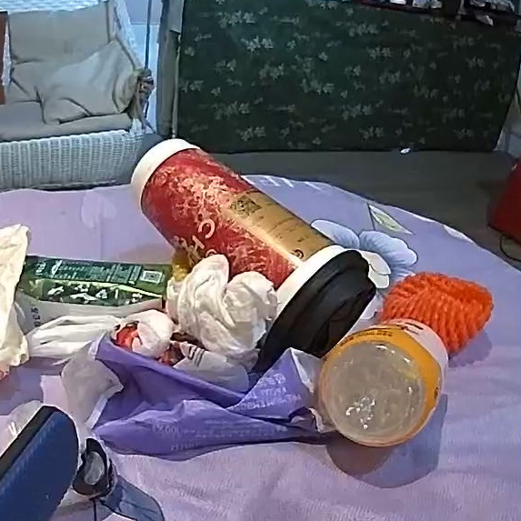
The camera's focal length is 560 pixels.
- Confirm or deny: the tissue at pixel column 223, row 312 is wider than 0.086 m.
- No.
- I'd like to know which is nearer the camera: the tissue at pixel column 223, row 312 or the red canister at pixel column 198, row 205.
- The tissue.
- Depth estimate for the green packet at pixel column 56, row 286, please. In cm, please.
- About 34.0 cm.
